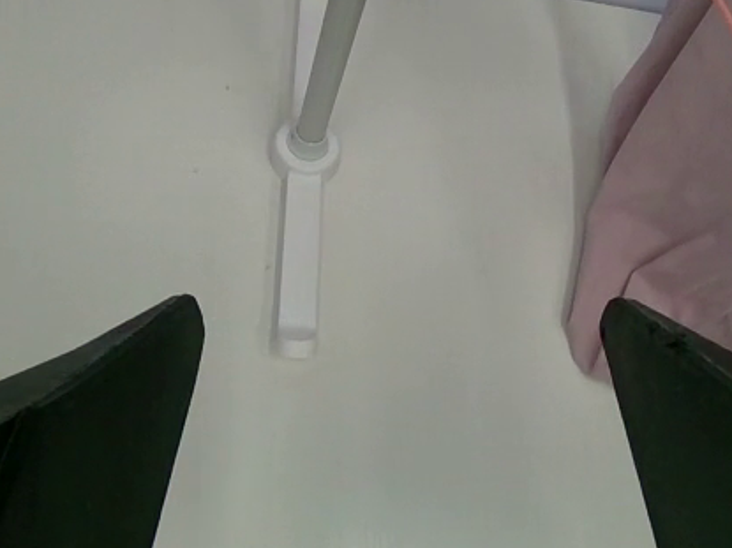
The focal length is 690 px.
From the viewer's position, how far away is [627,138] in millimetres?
593

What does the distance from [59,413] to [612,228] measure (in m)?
0.582

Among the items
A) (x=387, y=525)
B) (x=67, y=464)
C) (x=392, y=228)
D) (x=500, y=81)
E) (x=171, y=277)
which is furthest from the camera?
(x=500, y=81)

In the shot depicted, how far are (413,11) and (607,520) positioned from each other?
519mm

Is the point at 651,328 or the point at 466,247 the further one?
the point at 466,247

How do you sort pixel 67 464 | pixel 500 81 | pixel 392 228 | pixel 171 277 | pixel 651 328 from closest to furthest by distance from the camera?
pixel 67 464
pixel 651 328
pixel 171 277
pixel 392 228
pixel 500 81

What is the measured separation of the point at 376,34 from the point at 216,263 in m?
0.294

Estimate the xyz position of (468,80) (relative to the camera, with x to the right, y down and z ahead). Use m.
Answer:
(0.104, -0.198, 0.683)

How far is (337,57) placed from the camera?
47.5 cm

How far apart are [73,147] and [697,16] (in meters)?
0.525

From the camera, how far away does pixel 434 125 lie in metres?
0.655

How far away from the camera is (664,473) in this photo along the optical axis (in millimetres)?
116

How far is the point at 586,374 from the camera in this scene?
1.913 ft

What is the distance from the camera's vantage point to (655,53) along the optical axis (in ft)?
1.888

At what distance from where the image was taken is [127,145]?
591mm

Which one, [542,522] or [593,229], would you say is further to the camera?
[593,229]

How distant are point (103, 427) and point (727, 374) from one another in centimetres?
9.2

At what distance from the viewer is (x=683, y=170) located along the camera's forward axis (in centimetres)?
56.0

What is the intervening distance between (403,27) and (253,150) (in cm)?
21.7

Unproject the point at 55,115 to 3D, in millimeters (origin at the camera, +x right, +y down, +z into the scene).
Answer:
(-261, -135, 589)

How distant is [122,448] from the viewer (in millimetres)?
113

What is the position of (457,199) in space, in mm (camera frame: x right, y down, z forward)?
(85, -69, 628)

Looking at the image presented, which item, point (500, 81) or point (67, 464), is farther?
point (500, 81)
